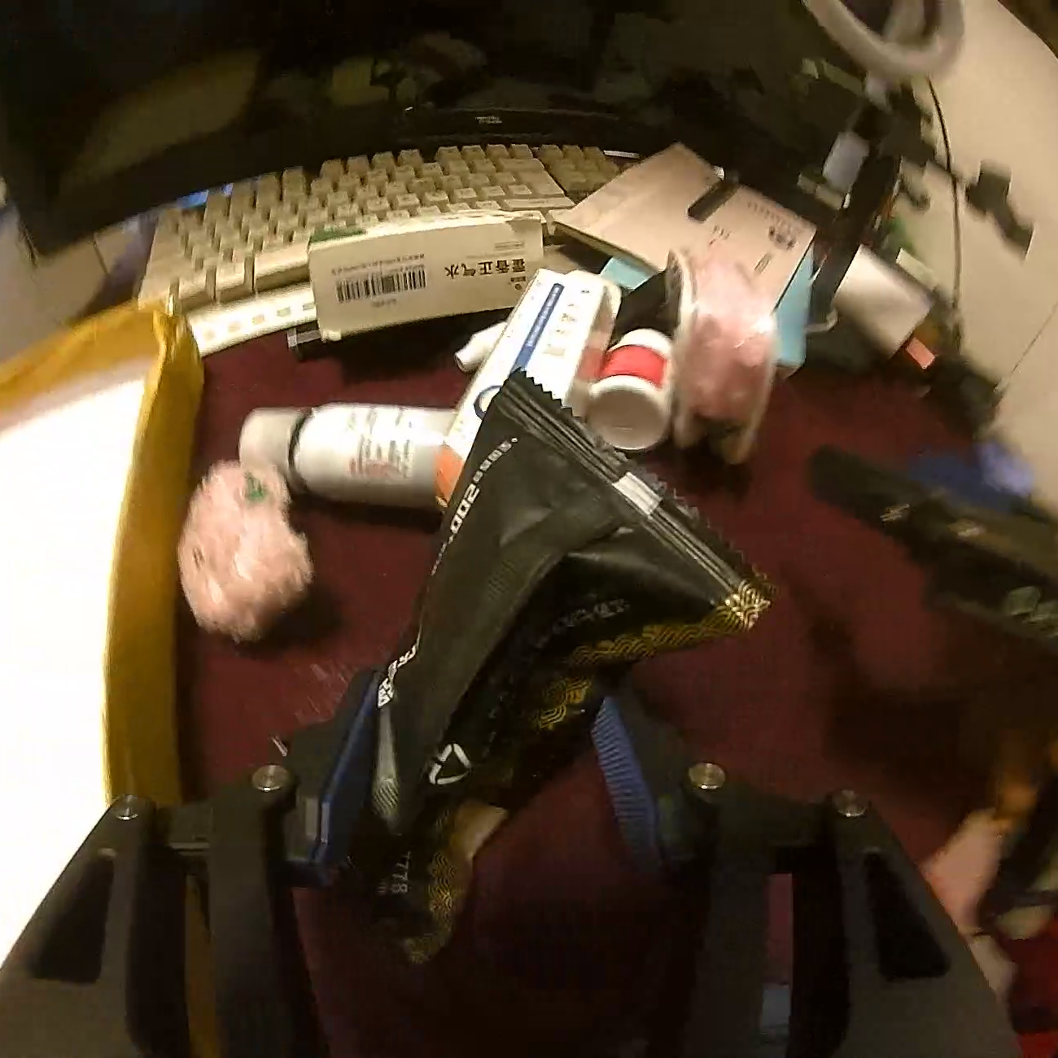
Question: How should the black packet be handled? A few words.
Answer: Grip gently, avoid tearing it.

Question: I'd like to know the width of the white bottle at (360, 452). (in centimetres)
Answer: 3.4

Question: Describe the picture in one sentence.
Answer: A two-jawed gripper is at a black packet above a cluttered dark red desk with a keyboard, boxes, bottles and pink fluffy items.

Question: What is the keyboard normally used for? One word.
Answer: Typing

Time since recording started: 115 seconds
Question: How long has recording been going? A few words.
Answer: 115 seconds

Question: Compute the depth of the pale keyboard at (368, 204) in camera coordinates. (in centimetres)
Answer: 25.4

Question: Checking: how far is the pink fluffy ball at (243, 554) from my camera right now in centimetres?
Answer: 13.6

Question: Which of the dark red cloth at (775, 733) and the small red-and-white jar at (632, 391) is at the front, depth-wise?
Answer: dark red cloth

